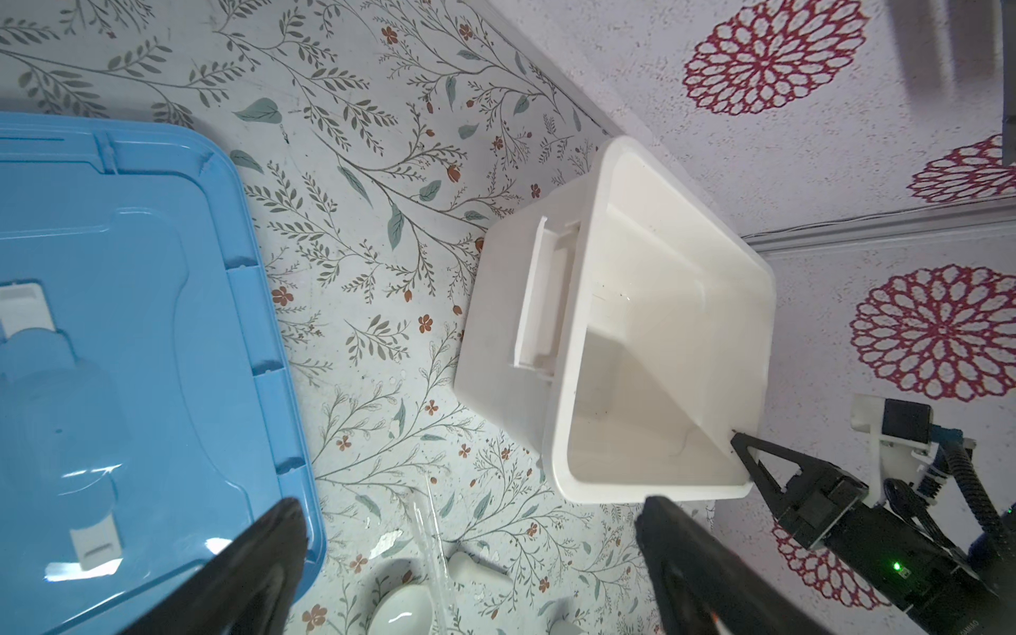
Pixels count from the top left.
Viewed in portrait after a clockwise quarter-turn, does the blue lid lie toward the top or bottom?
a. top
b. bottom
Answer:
a. top
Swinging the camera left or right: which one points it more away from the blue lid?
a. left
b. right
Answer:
b. right
